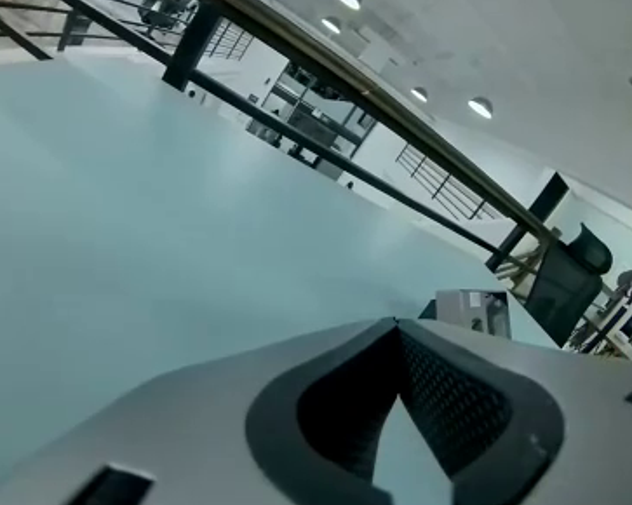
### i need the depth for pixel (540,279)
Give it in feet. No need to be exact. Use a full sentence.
The estimated depth of pixel (540,279) from the camera is 3 feet.

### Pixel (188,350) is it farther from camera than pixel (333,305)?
No

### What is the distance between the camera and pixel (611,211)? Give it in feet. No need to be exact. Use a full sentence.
Pixel (611,211) lies at roughly 9 feet from the camera.

